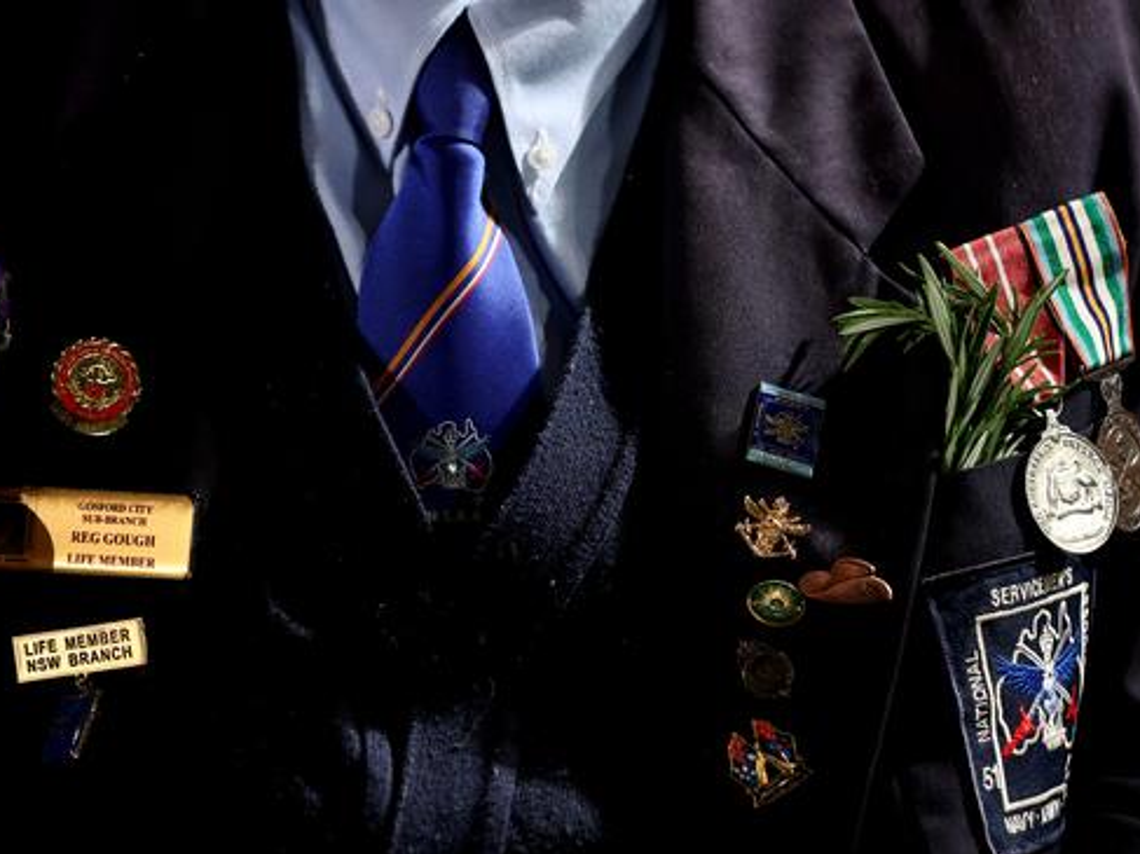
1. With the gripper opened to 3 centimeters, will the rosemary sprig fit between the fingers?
No.
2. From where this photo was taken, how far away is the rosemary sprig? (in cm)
82.9 centimeters.
